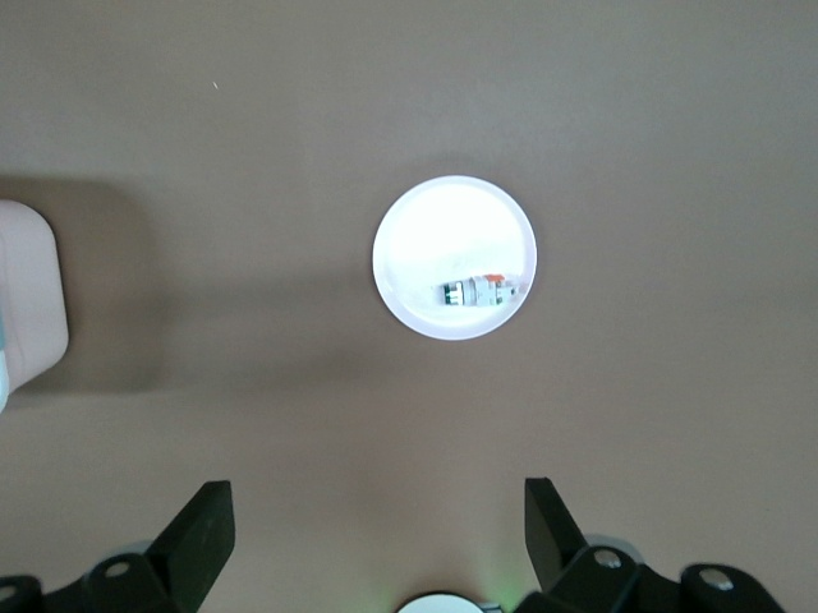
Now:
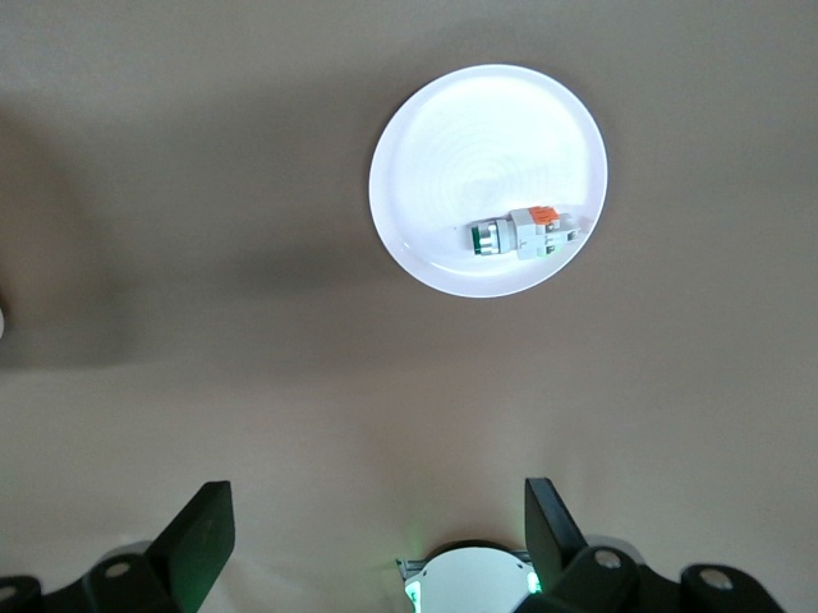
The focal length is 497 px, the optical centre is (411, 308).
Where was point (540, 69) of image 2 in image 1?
[490, 181]
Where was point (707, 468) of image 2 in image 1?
[639, 511]
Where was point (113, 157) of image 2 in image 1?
[191, 222]
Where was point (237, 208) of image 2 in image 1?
[274, 264]
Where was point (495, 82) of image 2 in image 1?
[461, 188]
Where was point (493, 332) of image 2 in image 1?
[459, 374]
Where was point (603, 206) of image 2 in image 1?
[537, 276]
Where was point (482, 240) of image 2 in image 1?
[451, 293]
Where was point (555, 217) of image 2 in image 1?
[502, 279]
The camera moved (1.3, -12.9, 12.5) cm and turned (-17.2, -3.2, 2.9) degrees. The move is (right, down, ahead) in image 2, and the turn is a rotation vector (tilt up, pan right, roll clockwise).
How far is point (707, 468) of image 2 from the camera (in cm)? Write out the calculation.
In image 1: (639, 511)
Lens distortion: small
Corrected for the turn = (639, 511) rotated by (17.2, 3.2, -2.9) degrees = (662, 343)
Disparity in y = 343 - 468 = -125 px
Pixels from centre = 343 - 308 = 35 px
Depth = (focal length * move down - pixels from centre * move ahead) / disparity = (497 * (-12.9) - 35 * 12.5) / (-125) = (-6411.3 - 437.5) / (-125) = -6848.8 / (-125) = 54.8 cm
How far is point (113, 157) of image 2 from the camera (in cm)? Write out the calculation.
In image 1: (191, 222)
Lens distortion: small
Corrected for the turn = (191, 222) rotated by (17.2, 3.2, -2.9) degrees = (195, 71)
Disparity in y = 71 - 157 = -86 px
Pixels from centre = 71 - 308 = -237 px
Depth = (focal length * move down - pixels from centre * move ahead) / disparity = (497 * (-12.9) - (-237) * 12.5) / (-86) = (-6411.3 - (-2962.5)) / (-86) = -3448.8 / (-86) = 40.1 cm
